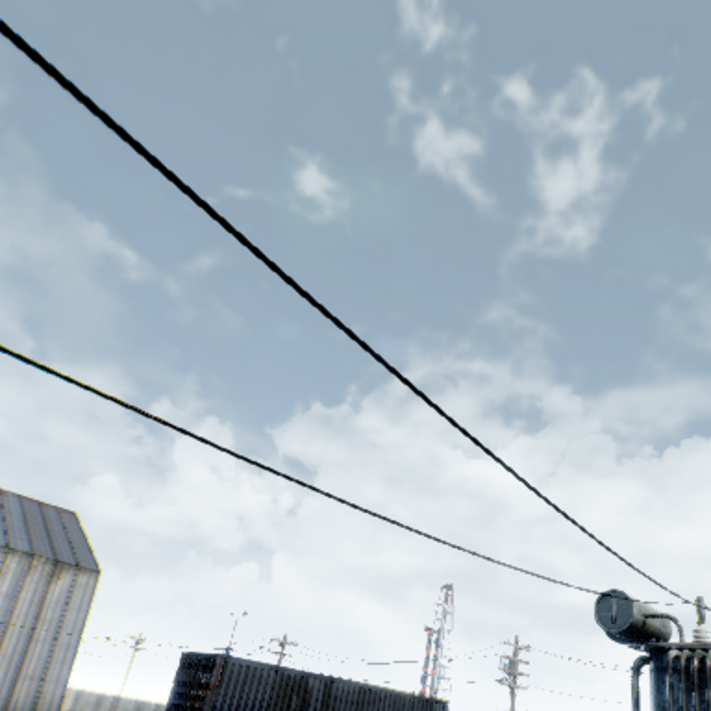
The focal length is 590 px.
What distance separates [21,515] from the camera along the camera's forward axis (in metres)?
46.1

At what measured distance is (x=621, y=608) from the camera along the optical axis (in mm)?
9973

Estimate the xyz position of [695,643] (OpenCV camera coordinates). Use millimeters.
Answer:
(5800, 4896, 8849)

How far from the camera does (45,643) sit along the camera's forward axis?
1473 inches

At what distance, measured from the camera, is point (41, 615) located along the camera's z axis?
3815 cm

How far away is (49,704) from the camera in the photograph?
35.7 meters

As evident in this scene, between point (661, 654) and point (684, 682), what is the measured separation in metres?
0.94

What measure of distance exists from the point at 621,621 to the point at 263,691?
14966 mm

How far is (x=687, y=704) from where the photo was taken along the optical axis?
8550mm

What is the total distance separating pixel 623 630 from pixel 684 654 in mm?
1221

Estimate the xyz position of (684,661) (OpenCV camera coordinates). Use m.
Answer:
(5.41, 5.03, 8.52)

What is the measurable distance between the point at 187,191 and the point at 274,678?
22.5m

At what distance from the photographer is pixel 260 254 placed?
6.73 ft

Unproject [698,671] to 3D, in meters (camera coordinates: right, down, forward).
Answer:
(5.80, 5.32, 8.69)

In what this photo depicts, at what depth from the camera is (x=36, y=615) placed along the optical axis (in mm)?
37973

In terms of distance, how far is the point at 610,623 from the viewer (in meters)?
9.99
